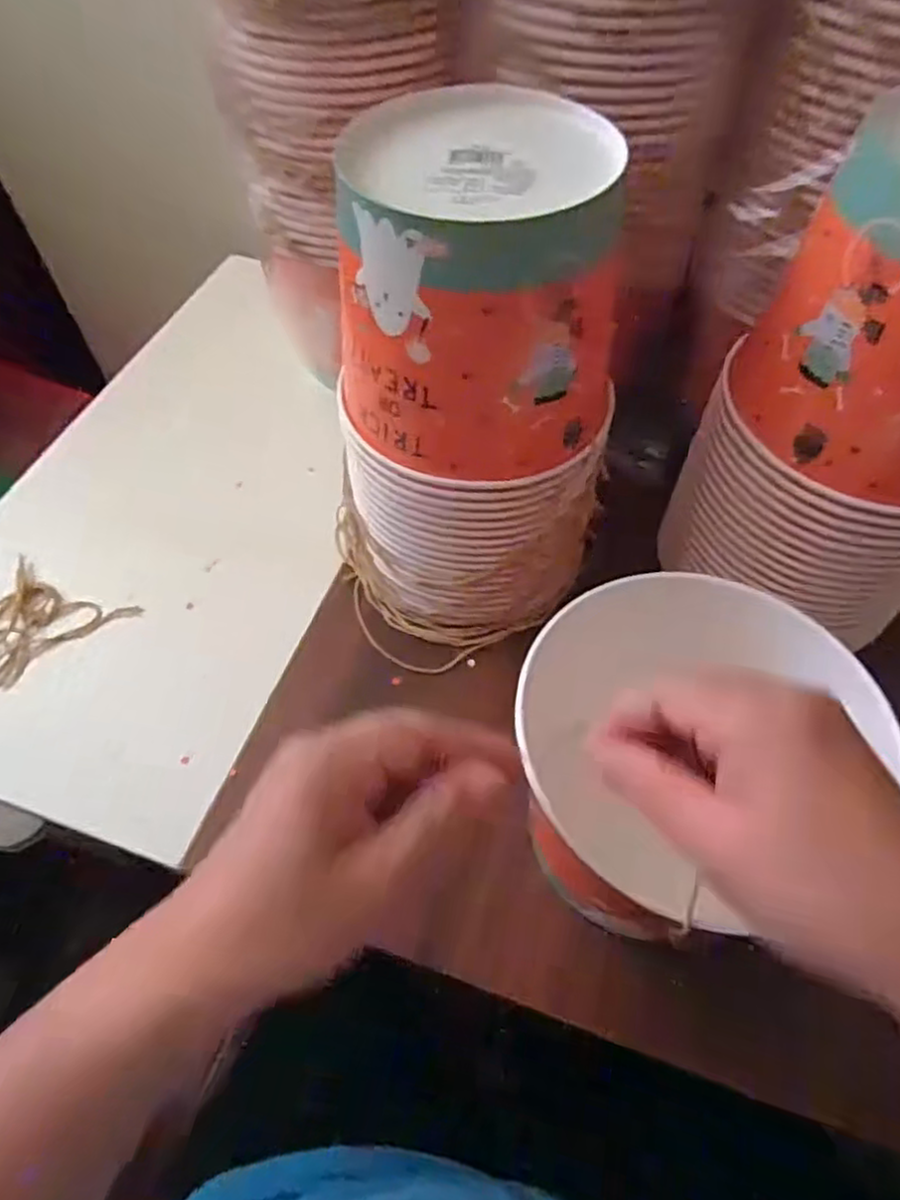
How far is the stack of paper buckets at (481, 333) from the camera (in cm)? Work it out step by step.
Opposite edges: (478, 84), (478, 643)
Real size ≈ 32.9 cm
Size in the image = 643 − 84 = 559 px
Focal length ≈ 700 px
Depth = focal length × real size ÷ size in the image = 700 × 32.9 ÷ 559 = 41.2 cm
